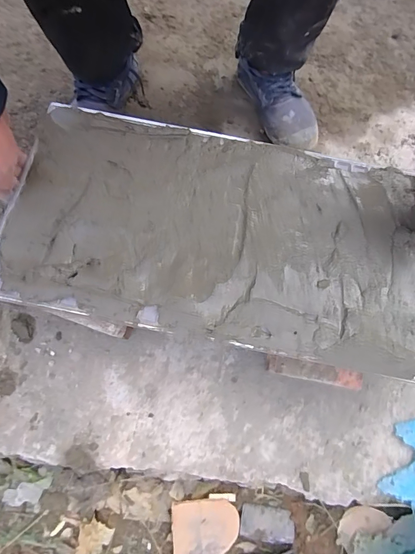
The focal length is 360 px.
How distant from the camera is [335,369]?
19.34 inches

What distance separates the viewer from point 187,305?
18.34 inches

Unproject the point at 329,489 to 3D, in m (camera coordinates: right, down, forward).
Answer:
(0.179, 0.307, 0.557)

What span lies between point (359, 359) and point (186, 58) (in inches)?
27.44

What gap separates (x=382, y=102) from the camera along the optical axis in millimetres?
719

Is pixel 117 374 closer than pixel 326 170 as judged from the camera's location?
No

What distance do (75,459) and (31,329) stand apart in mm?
205

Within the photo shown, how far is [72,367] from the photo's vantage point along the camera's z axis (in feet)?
1.95

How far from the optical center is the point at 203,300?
1.533 ft

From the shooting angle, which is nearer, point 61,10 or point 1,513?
point 61,10

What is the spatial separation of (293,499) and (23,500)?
41.1 centimetres

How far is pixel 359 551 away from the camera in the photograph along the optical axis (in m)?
0.57

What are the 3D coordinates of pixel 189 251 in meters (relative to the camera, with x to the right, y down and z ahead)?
(-0.024, -0.036, 0.487)

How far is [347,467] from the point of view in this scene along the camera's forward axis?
1.850 ft

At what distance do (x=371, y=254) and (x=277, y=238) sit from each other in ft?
0.43

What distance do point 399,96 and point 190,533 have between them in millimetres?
880

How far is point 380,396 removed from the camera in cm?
58.6

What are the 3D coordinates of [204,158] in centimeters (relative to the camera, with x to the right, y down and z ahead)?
(-0.4, -17.4, 51.8)

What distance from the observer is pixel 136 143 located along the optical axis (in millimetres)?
521

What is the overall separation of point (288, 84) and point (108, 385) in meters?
0.61
